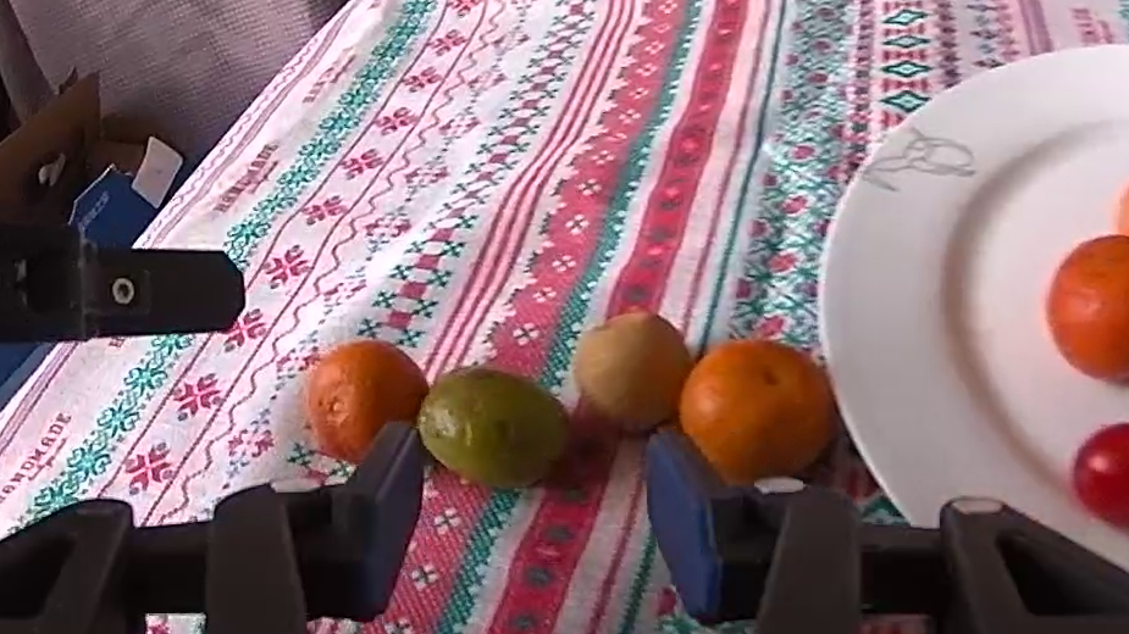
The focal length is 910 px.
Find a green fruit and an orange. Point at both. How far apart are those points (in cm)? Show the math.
Green fruit: pixel (494, 427), depth ≈ 19.7 cm
Orange: pixel (759, 411), depth ≈ 17.8 cm
Difference across the image ≈ 5.4 cm
Depth difference = 19.7 - 17.8 = 1.9 cm
Straight-line distance = √(difference across the image² + depth difference²) = √(5.4² + 1.9²) = 5.7 cm
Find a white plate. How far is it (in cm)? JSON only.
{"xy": [950, 234], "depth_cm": 21.4}
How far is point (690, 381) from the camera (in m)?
0.19
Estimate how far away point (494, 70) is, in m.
0.37
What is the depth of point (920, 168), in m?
0.23
